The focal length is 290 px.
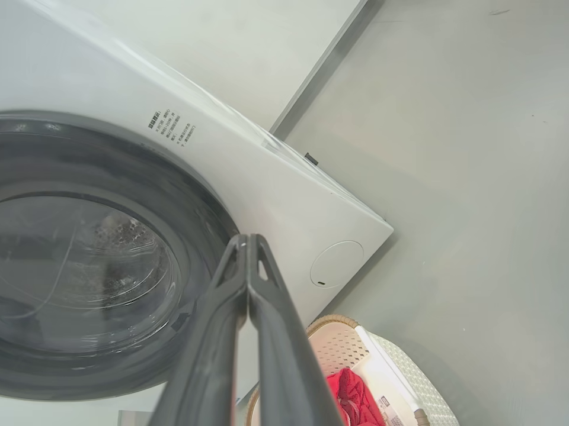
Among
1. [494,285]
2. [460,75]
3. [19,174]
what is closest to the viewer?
[19,174]

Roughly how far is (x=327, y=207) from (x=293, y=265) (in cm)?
12.3

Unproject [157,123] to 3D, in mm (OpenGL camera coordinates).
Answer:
(-155, 109, -350)

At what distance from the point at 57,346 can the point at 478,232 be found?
2.350 ft

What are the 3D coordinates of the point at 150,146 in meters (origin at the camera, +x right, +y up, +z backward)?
(-0.161, 0.080, -0.342)

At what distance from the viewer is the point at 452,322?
44.6cm

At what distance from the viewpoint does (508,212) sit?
0.460 meters

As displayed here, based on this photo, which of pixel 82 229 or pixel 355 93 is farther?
pixel 355 93

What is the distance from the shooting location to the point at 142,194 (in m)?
0.349

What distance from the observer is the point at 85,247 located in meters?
0.396

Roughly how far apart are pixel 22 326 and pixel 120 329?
14.4 cm

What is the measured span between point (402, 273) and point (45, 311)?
612 mm

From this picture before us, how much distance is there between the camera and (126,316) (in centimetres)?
46.5

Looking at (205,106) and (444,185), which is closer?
(205,106)

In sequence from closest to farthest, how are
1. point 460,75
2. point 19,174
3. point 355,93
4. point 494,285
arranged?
point 19,174 < point 494,285 < point 460,75 < point 355,93

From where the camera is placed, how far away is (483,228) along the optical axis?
478mm

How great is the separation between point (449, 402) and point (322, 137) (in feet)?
2.541

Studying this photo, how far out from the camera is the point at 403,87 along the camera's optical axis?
30.15 inches

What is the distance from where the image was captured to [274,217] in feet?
1.532

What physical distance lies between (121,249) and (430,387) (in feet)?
1.587

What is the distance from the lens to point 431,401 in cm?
36.9

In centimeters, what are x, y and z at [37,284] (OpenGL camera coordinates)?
(-37.1, -10.7, -39.5)

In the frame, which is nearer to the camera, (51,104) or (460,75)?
(51,104)
